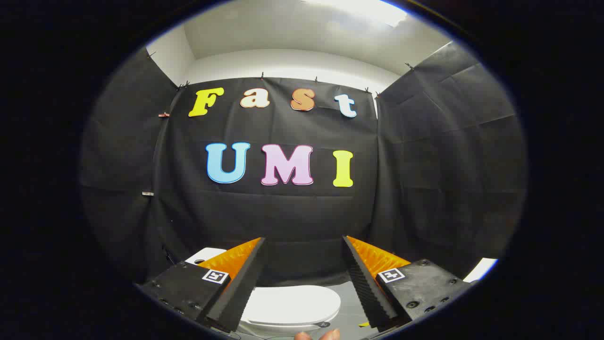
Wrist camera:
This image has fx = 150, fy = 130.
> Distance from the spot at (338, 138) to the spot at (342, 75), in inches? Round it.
approx 35 inches
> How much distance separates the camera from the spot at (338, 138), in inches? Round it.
Somewhere near 45 inches.
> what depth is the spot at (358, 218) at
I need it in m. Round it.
1.10 meters, roughly.
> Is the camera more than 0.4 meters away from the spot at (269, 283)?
yes
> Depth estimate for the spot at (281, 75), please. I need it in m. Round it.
The spot at (281, 75) sits about 1.12 meters away.
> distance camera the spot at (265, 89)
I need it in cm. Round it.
The spot at (265, 89) sits about 106 centimeters away.
